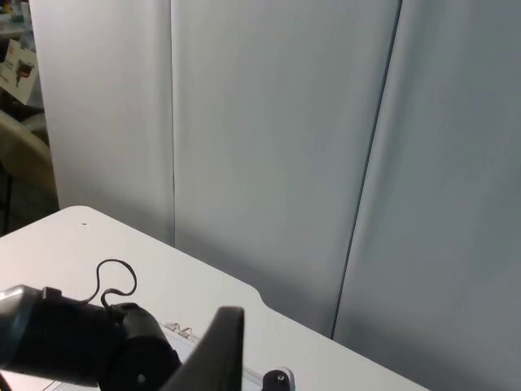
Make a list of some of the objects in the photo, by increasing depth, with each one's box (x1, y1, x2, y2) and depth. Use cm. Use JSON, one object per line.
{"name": "gray partition panel", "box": [335, 0, 521, 390], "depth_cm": 74.3}
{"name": "gray partition panel", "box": [173, 0, 398, 333], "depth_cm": 76.5}
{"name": "gray partition panel", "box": [31, 0, 174, 244], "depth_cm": 95.6}
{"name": "beige chair", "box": [0, 111, 56, 232], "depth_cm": 182.9}

